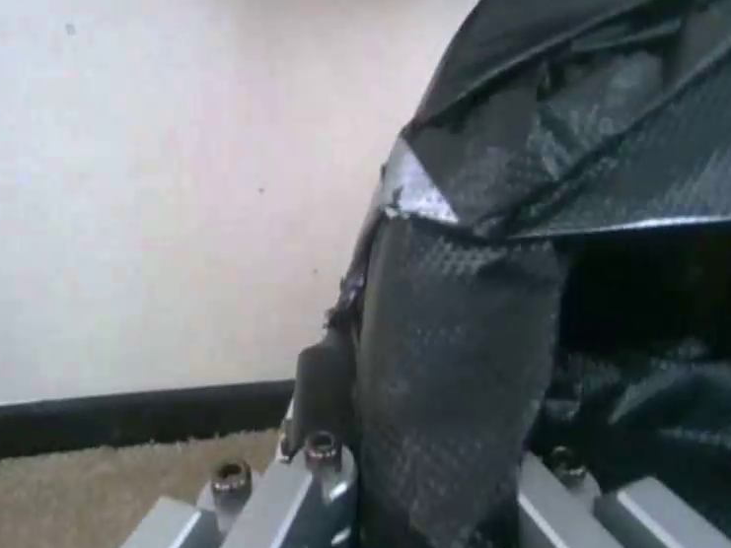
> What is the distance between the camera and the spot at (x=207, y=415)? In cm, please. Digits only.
51.3
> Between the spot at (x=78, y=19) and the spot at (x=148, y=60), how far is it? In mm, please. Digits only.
47
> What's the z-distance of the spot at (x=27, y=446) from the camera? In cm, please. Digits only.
45.9
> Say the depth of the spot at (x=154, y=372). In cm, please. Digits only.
47.9
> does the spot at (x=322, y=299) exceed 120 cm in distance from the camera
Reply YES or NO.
NO.
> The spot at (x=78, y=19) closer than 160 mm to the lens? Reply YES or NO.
NO.
